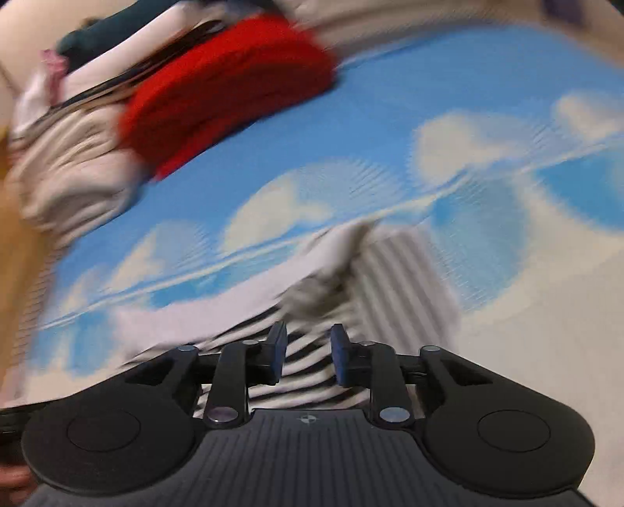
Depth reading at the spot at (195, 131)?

65.0 centimeters

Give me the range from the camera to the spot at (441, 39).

62.1 centimeters

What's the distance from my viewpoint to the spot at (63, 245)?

81.2 centimeters

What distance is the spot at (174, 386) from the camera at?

6.5 centimeters

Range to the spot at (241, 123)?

67.7 centimeters

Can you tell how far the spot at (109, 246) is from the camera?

63.3 centimeters

